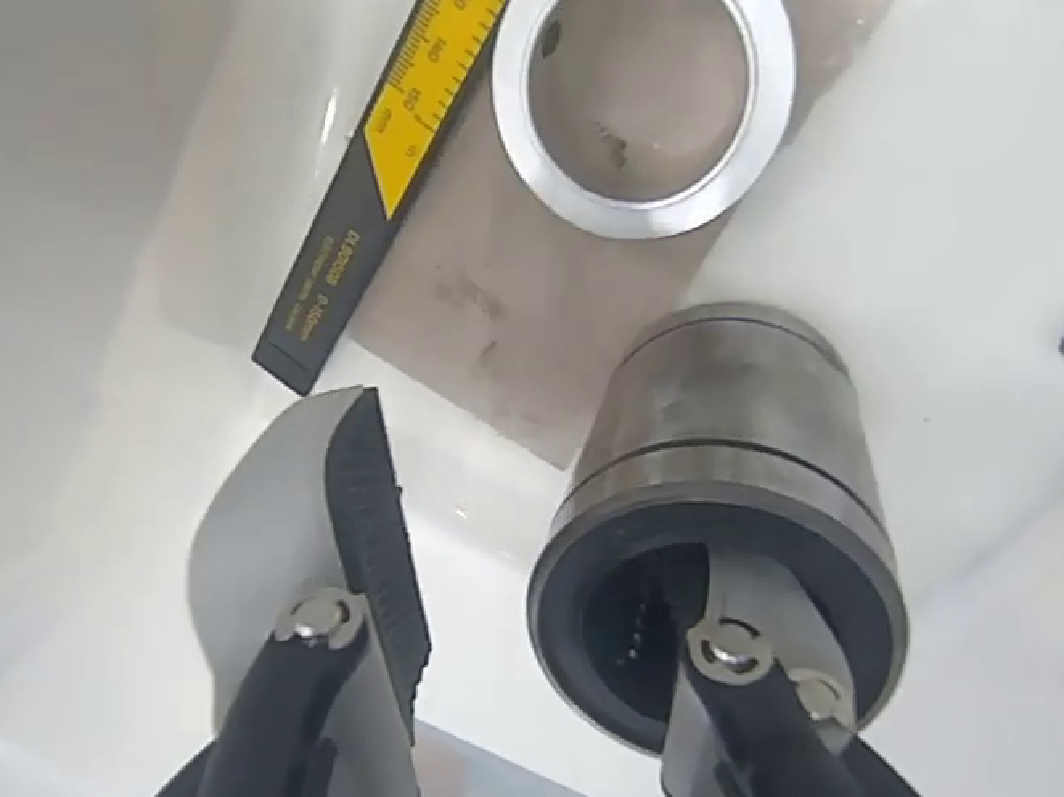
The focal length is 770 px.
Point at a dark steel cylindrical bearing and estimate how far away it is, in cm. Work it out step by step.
Location: (725, 431)
Endpoints: (547, 542), (880, 506)
Size in the image = √((880 - 547)² + (542 - 506)²) = 335 px
True size ≈ 5.0 cm
Distance = focal length × true size / size in the image = 770 × 5.0 / 335 = 11.5 cm
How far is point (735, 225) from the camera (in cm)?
14.4
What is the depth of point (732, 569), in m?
0.108
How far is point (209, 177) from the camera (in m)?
0.166
